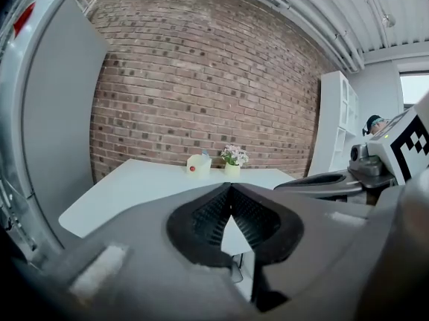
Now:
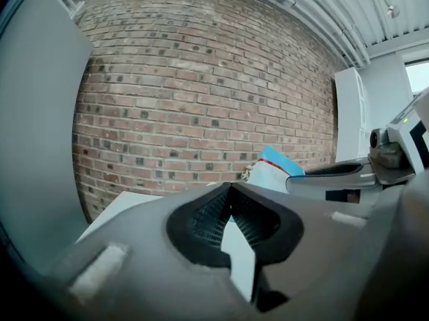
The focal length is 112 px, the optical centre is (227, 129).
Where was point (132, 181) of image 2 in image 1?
[138, 151]
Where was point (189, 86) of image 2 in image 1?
[185, 81]
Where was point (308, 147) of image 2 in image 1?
[285, 138]
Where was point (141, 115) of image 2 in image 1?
[148, 101]
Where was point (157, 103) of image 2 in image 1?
[160, 93]
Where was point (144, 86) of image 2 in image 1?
[151, 80]
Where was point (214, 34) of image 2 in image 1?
[208, 39]
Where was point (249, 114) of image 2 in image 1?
[230, 106]
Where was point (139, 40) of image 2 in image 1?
[147, 42]
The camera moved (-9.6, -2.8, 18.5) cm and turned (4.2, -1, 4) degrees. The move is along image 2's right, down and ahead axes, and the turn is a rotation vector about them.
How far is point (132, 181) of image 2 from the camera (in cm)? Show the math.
Match in image 1: (138, 151)
Lens distortion: too large to triangulate
Estimated depth ≈ 43.2 cm
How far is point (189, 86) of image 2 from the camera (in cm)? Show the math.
Match in image 1: (185, 81)
Lens distortion: small
With the camera's turn undone = (185, 81) rotated by (-4.2, 1, -4) degrees = (185, 94)
Disparity in y = 94 − 86 = 8 px, too small to triangulate
Estimated depth ≈ 52.3 cm
